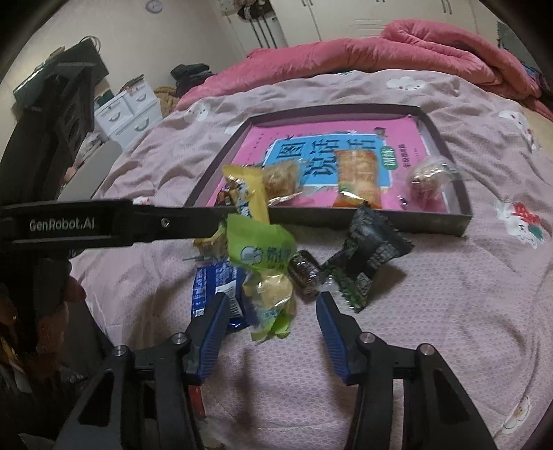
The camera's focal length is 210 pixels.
**What's the camera depth reading for pixel [210, 355]?**
Roughly 76 mm.

**please estimate depth for pixel [203, 360]**
Roughly 67 mm.

**So how far is pixel [294, 92] from pixel [203, 360]?**
Roughly 523 mm.

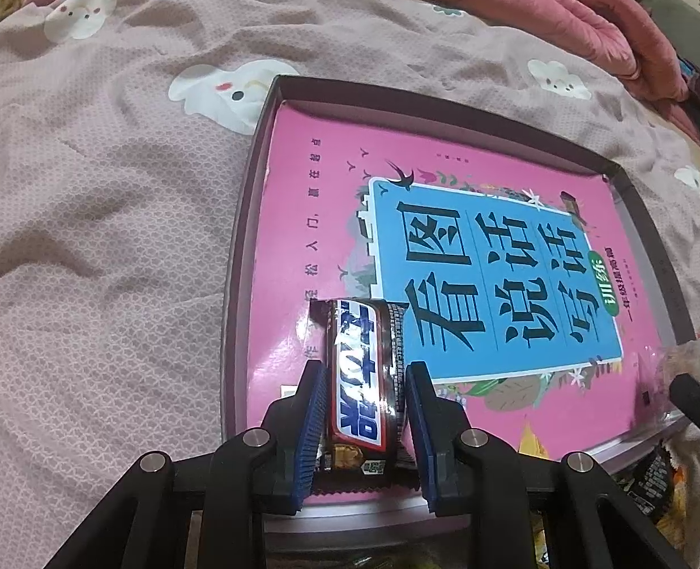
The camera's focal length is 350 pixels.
**What's the camera depth reading for pixel [374, 213]?**
Roughly 180 mm.

**please estimate depth for pixel [115, 461]**
Roughly 94 mm.

**So how far is pixel [244, 6] from pixel [618, 388]?**
Roughly 411 mm.

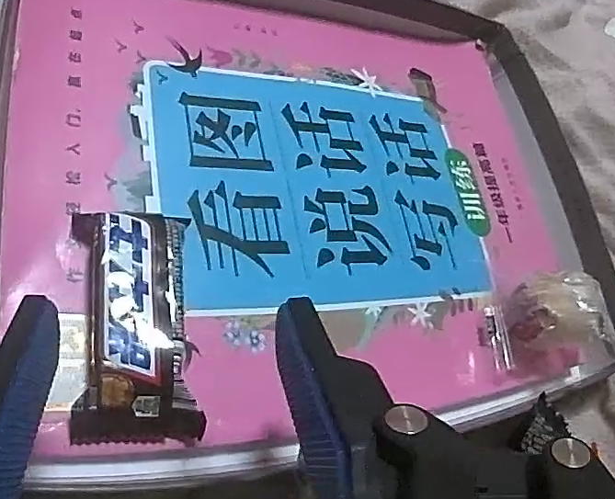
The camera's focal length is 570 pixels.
**What's the camera depth reading for pixel [604, 409]?**
Roughly 279 mm.

**please estimate depth for pixel [436, 12]**
Roughly 319 mm.

**So how far is pixel [570, 83] from pixel [246, 95]?**
Roughly 254 mm.

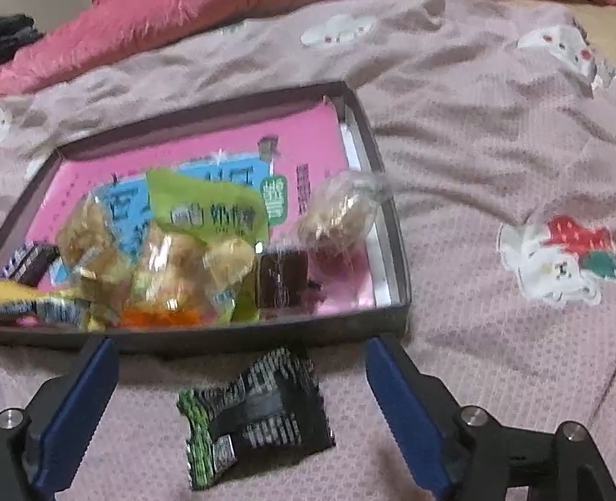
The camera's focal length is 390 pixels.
**What's the camera depth reading for pixel [369, 275]?**
Roughly 206 mm.

**please estimate depth for pixel [77, 483]**
Roughly 144 mm.

**So how far is pixel [77, 483] from pixel [477, 130]?**
Roughly 342 mm.

